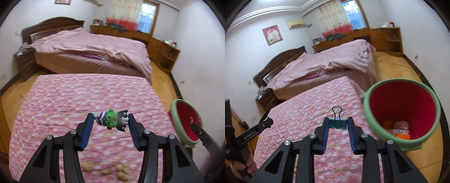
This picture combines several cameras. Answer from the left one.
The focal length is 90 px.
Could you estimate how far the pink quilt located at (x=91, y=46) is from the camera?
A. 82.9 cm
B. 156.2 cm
A
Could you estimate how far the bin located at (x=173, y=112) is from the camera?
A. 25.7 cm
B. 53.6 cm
A
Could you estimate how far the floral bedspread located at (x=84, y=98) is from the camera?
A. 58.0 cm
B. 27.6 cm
B
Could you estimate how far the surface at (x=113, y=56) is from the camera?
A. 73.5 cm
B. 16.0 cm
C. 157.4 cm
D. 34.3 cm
A
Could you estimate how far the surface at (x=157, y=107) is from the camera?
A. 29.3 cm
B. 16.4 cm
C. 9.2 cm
A
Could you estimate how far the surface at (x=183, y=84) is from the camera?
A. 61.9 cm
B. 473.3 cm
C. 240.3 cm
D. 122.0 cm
D
